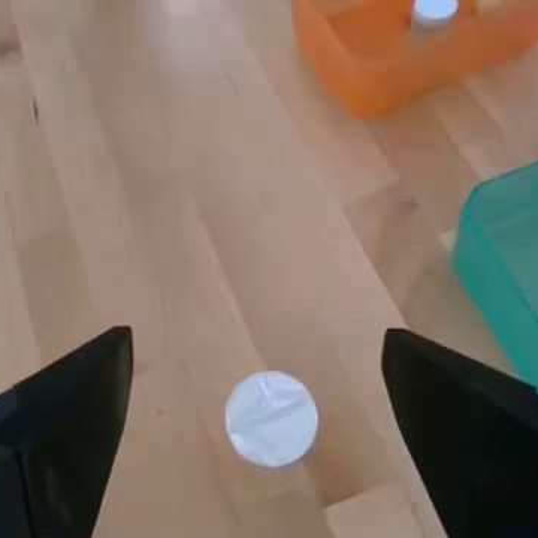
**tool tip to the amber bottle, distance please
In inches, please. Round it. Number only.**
6

